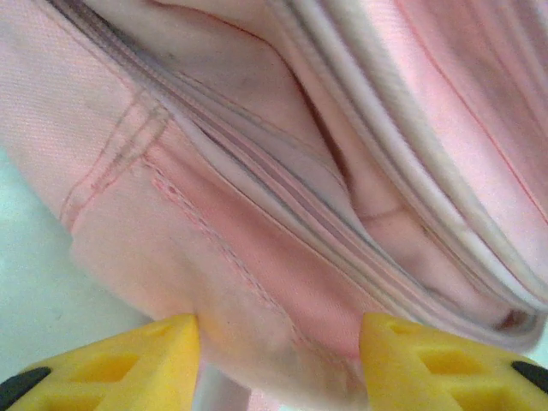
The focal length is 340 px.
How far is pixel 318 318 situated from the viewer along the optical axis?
0.104 meters

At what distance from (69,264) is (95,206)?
1.23 inches

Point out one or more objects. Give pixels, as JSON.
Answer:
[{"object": "bag", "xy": [282, 282]}]

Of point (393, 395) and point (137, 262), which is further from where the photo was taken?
point (137, 262)

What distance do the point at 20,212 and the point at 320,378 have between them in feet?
0.342

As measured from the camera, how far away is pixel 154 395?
0.205 ft

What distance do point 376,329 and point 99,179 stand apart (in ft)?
0.270

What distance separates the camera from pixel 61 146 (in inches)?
3.56

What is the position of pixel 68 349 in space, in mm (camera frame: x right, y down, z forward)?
(-67, 47, 109)

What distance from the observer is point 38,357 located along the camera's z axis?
0.344 ft

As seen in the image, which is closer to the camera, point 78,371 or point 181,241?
point 78,371

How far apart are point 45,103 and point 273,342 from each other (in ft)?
0.289

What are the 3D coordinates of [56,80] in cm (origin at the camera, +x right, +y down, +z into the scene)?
(-5.6, -3.2, 8.6)

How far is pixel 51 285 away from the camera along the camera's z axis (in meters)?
0.109

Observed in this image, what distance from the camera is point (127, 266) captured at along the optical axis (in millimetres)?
99

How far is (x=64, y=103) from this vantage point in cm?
8.8

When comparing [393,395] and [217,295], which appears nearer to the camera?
[393,395]

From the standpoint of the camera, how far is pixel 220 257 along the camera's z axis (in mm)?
93
